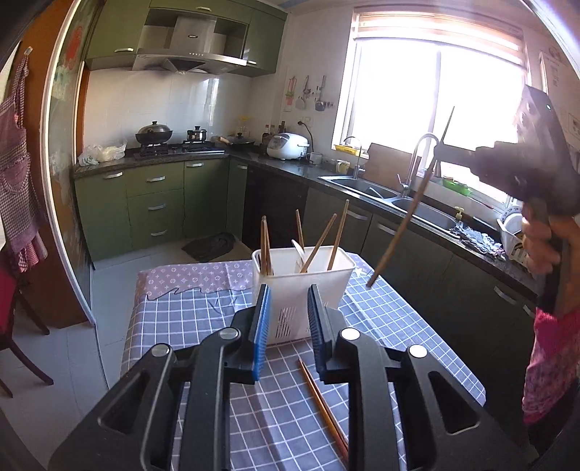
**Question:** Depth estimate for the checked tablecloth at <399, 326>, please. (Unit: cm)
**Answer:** 41.5cm

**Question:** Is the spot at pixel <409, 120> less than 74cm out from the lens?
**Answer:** nope

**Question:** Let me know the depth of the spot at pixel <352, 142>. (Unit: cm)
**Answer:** 161.0cm

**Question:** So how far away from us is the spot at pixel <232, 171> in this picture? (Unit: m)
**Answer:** 1.747m

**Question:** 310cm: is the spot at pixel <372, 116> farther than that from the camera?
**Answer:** nope

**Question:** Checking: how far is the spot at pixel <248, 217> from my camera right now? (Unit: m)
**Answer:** 1.725m

